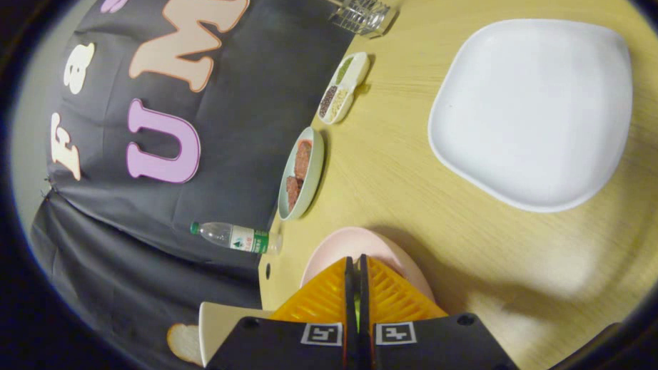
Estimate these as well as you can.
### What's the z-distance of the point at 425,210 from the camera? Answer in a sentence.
The point at 425,210 sits about 0.174 m away.

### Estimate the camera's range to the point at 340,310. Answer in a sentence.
It's 0.090 m away.

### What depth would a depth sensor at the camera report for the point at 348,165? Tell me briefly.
0.331 m or so.

